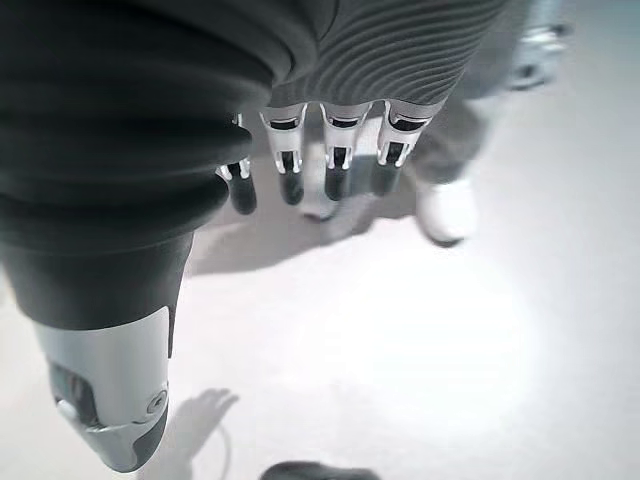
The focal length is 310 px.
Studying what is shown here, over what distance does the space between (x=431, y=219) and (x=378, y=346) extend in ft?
0.88

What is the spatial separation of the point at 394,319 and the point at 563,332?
28.4 centimetres

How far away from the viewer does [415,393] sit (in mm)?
534

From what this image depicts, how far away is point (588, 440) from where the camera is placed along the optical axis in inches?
18.78

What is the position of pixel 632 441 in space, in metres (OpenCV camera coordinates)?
(0.488, 0.302, 0.463)

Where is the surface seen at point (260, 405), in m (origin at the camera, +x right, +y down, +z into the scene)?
(-0.101, 0.295, 0.567)

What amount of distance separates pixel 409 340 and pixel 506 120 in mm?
560

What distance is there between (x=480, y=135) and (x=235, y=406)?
2.016 feet

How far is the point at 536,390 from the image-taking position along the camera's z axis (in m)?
0.51

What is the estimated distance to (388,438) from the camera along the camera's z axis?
1.685 feet

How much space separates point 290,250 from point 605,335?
0.58 meters

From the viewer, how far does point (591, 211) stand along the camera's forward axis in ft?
1.98

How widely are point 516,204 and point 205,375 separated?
71.4 cm

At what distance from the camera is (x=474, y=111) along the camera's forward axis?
0.41 meters

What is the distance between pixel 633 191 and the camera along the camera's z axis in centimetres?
60.3

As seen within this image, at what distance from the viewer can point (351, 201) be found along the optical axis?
2.294ft

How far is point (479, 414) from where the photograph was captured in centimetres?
50.9

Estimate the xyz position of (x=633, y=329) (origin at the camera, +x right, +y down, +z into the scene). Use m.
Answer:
(0.537, 0.143, 0.514)
